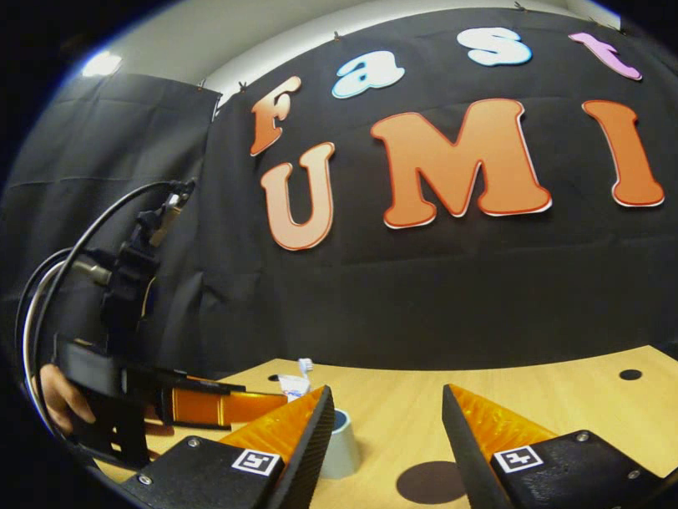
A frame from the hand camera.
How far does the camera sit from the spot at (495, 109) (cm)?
Estimated at 42.3 cm.
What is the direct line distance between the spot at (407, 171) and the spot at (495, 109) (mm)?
About 267 mm, straight-line.
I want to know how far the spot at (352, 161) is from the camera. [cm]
Looks like 65.0 cm.
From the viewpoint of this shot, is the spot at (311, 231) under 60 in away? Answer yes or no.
Yes.
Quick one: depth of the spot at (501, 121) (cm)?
Estimated at 42.0 cm.
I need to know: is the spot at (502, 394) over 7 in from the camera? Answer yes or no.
Yes.
